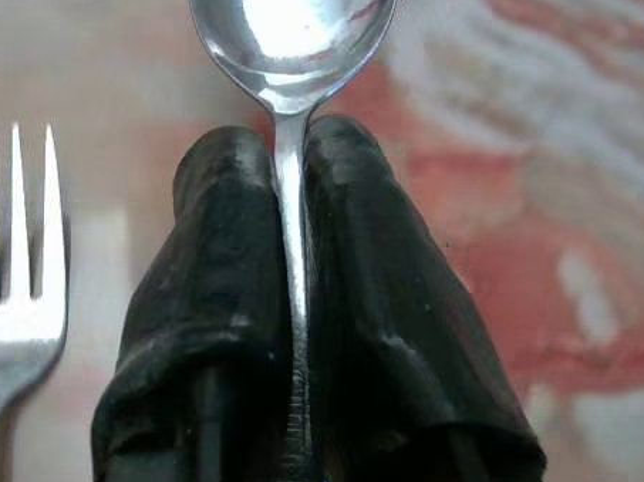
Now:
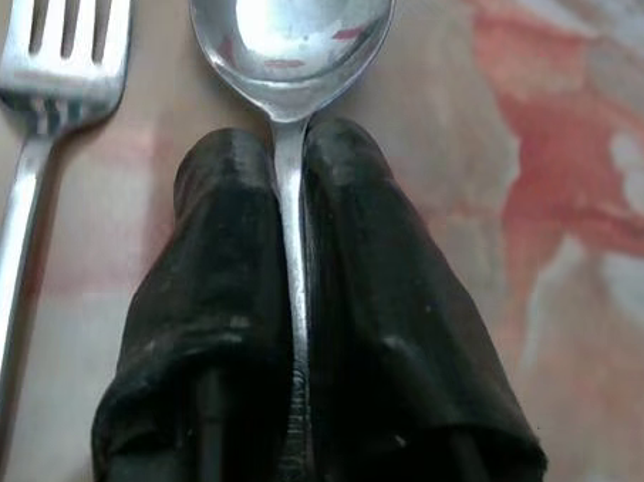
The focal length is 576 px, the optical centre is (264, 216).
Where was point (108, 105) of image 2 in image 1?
[52, 352]
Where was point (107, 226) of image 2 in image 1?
out of view
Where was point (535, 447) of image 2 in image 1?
on the gripper
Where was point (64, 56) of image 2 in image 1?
[2, 299]
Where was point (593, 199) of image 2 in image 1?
[552, 336]
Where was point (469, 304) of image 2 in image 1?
on the gripper
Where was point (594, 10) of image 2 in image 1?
[520, 122]
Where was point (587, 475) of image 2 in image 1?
out of view
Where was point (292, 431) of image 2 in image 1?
on the gripper
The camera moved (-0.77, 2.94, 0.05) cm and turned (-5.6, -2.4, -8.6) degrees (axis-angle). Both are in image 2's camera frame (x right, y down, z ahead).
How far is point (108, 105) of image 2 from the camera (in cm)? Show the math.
In image 1: (52, 352)
Lens distortion: small
With the camera's turn undone = (52, 352) rotated by (5.6, 2.4, 8.6) degrees = (69, 262)
Disparity in y = 262 − 105 = 157 px
Pixels from centre = 262 − 216 = 46 px
Depth = (focal length × move down − pixels from centre × move ahead) ÷ disparity = (576 × 2.94 − 46 × 0.05) ÷ 157 = (1693.44 − 2.3) ÷ 157 = 1691.14 ÷ 157 = 10.8 cm
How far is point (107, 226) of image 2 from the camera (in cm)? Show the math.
In image 1: out of view, so can't triangulate
Depth ≈ 9.8 cm
